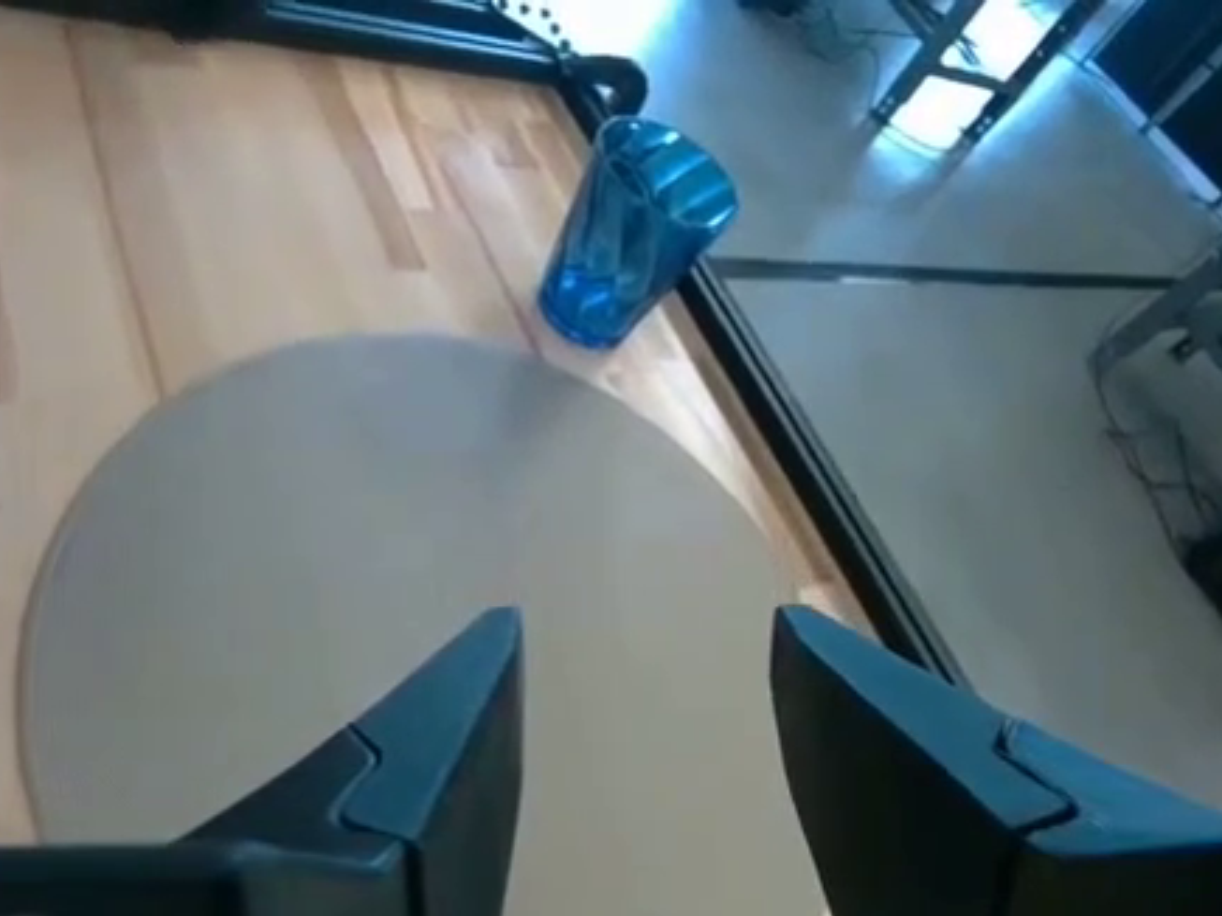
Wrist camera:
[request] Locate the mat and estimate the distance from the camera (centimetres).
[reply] column 338, row 566, 41 centimeters
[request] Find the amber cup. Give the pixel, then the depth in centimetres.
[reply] I'd need a view that shows the amber cup, and this one doesn't.
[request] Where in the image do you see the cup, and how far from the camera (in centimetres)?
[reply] column 636, row 226, 50 centimeters
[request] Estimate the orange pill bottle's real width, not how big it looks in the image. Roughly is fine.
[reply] I don't see the orange pill bottle anywhere in the frame.
